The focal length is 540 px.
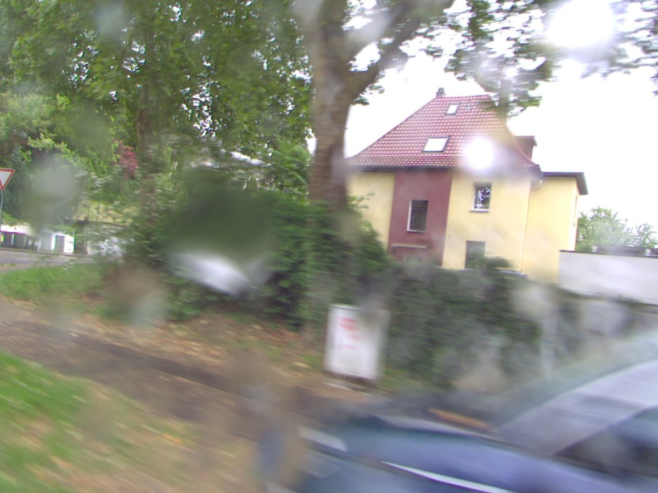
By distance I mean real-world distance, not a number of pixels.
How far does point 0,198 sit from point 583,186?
35368mm

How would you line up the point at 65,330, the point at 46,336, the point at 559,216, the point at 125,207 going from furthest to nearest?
1. the point at 559,216
2. the point at 125,207
3. the point at 65,330
4. the point at 46,336

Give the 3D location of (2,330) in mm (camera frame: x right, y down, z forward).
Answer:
(-4521, 1125, 7252)

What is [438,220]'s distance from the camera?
29.1 meters

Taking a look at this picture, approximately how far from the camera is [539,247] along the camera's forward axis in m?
27.7

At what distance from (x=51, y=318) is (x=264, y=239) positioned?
3808 mm

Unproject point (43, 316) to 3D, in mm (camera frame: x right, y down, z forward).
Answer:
(-4867, 1138, 8977)

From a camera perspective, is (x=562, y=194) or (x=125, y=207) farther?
(x=562, y=194)

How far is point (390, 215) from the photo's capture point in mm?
30699

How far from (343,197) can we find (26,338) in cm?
483

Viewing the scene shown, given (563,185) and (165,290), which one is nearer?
(165,290)

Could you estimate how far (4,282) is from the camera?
12.2 m

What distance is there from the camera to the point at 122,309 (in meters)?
10.0

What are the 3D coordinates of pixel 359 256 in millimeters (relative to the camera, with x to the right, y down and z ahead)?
(487, 158, 8727)

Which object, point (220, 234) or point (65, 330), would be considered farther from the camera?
point (220, 234)

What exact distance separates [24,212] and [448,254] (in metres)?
27.8

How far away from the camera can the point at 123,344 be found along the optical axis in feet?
24.8

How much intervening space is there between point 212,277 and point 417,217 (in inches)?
953

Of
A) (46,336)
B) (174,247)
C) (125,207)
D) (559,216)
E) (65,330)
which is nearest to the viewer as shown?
(46,336)

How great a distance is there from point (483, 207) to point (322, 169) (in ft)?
72.9

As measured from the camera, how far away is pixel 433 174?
29.5 m

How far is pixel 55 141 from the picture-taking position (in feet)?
177

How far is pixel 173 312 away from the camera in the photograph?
9.77 meters
